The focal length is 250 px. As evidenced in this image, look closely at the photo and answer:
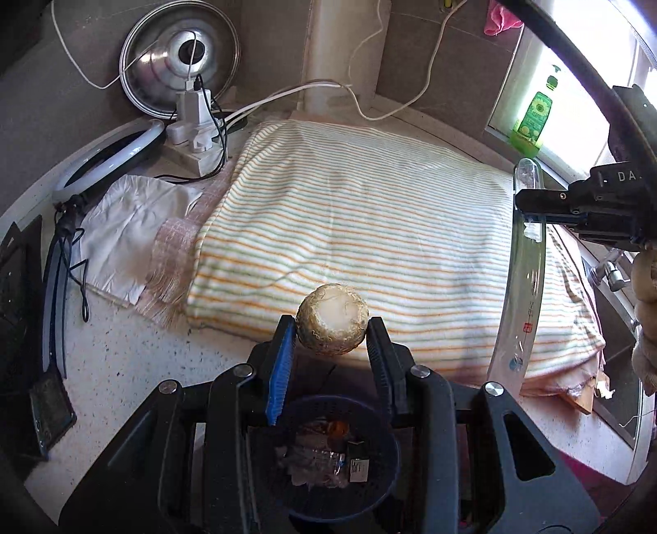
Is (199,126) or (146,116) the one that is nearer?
(199,126)

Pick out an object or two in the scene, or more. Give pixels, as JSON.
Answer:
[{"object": "dark mesh bin", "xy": [386, 484]}]

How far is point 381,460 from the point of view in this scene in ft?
1.134

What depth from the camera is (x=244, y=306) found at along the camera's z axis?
7.48 inches

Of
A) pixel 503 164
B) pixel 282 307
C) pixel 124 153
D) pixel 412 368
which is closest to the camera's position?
pixel 412 368

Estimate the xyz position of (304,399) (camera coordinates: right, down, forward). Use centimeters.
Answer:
(-4.1, 24.2, 38.7)

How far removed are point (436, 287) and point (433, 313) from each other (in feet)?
0.110

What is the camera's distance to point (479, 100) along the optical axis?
46.1 centimetres

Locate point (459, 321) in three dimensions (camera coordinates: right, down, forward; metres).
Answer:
(0.124, 0.059, 0.213)

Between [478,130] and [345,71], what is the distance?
14.48 inches

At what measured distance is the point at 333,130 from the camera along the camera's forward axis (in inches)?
17.08

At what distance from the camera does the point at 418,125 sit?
0.598m

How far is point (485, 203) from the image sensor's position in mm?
371

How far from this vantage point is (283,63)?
42.4 centimetres

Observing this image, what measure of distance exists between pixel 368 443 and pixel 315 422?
0.423 feet

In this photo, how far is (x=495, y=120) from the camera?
21.10 inches

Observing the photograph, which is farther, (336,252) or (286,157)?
(286,157)

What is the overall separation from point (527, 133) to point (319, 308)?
697 millimetres
